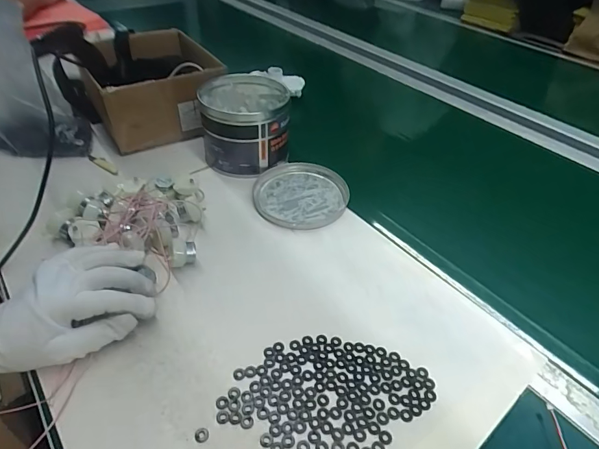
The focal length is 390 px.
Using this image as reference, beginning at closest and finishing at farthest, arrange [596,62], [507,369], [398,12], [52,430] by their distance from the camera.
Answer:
[52,430]
[507,369]
[596,62]
[398,12]

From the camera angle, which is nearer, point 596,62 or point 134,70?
point 134,70

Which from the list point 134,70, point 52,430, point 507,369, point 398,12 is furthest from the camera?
point 398,12

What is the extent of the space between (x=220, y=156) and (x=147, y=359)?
29.2 cm

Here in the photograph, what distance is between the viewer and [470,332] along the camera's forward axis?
1.309ft

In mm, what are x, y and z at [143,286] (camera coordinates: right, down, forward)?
(-153, 61, 380)

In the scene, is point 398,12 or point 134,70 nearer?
point 134,70

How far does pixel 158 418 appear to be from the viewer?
1.043ft

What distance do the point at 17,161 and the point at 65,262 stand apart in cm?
30.8

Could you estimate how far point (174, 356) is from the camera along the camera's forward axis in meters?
0.360

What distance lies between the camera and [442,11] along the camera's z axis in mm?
1344

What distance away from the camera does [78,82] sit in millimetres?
665

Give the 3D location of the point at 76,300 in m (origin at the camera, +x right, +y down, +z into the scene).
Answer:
(-0.195, 0.066, 0.339)

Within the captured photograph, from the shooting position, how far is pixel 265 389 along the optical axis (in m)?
0.340

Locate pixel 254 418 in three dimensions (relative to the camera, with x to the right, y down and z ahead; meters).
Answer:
(-0.038, 0.162, 0.322)

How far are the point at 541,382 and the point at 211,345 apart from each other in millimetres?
310

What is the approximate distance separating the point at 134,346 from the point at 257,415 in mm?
134

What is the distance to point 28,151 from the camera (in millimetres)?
564

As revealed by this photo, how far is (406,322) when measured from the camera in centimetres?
40.1

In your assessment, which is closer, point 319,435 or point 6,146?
point 319,435

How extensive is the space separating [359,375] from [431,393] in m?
0.065

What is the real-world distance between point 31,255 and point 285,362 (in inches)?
12.35

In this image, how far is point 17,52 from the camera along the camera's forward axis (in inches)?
19.91
